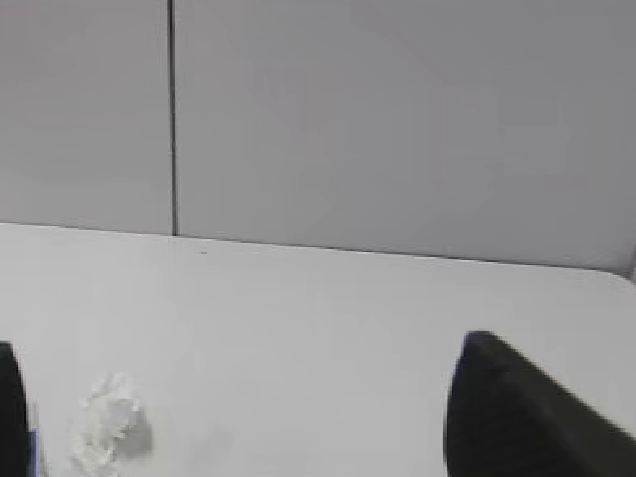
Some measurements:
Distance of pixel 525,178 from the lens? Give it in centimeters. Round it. Pixel 525,178 sits about 60 cm away.
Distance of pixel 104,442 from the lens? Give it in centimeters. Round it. Pixel 104,442 sits about 45 cm away.
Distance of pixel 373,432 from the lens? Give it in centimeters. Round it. Pixel 373,432 sits about 49 cm away.
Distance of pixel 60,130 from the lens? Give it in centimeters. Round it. Pixel 60,130 sits about 59 cm away.
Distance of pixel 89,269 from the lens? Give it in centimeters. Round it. Pixel 89,269 sits about 61 cm away.
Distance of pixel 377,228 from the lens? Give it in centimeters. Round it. Pixel 377,228 sits about 63 cm away.
